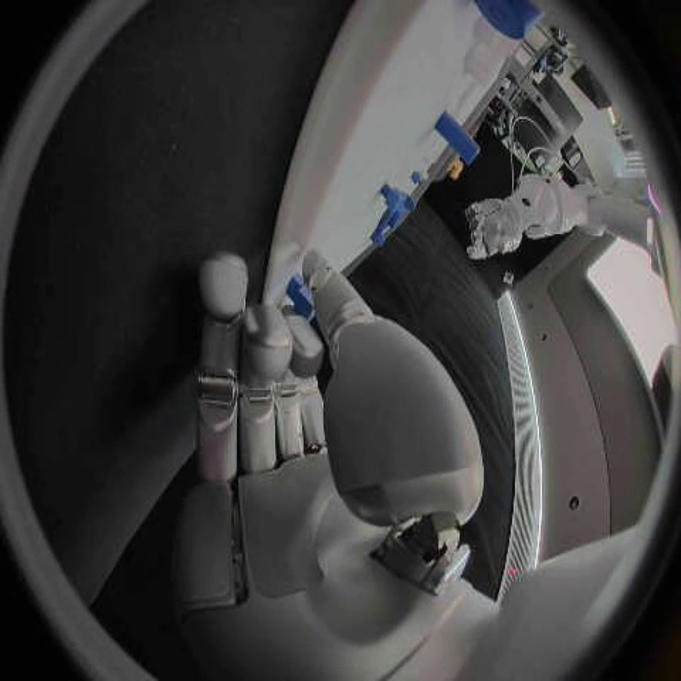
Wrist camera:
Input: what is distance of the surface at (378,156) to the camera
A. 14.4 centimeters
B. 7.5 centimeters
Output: B
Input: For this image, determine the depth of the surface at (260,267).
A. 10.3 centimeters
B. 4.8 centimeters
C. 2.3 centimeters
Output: A
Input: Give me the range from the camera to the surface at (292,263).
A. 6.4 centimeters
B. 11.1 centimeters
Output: B
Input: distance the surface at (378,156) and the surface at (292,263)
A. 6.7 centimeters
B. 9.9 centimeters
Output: A
